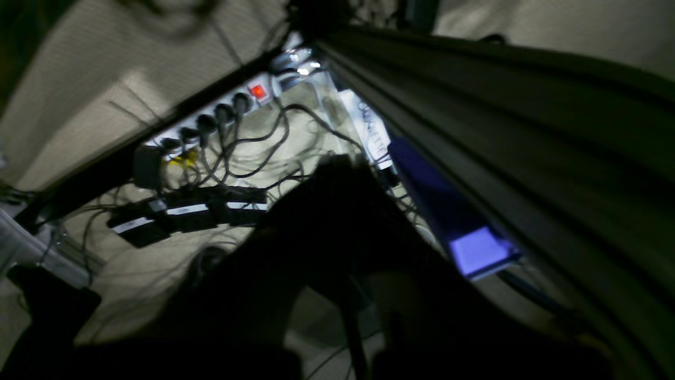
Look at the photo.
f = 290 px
Please report the distance between the lens and the power strip at x=212, y=119. [inches]
Answer: 22.5 inches
I want to know how far pixel x=304, y=123 is from the camera. [inches]
Answer: 26.9 inches
Find the depth of pixel x=115, y=23. [inches]
Answer: 18.5 inches
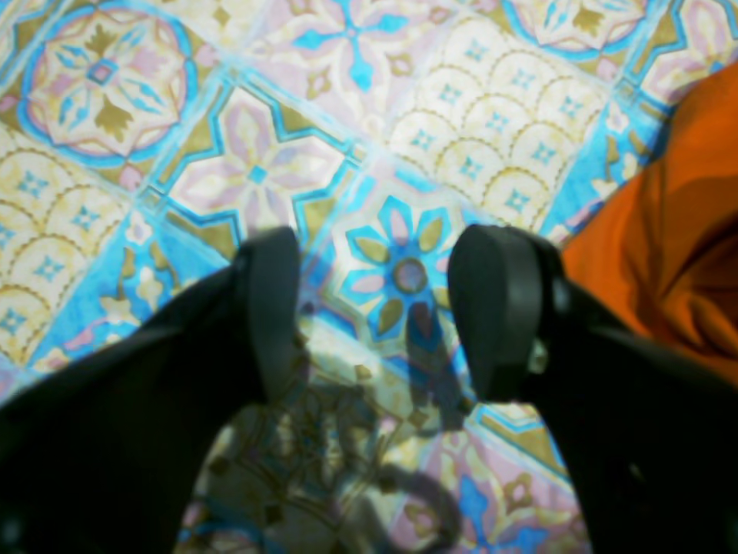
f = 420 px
Please report the distance between the lens and pixel x=477, y=464. [inches]
Answer: 7.2 inches
I want to know how far pixel x=653, y=236 is from the camera. [inches]
Answer: 6.7 inches
Find the depth of pixel x=287, y=414. [inches]
Answer: 7.5 inches
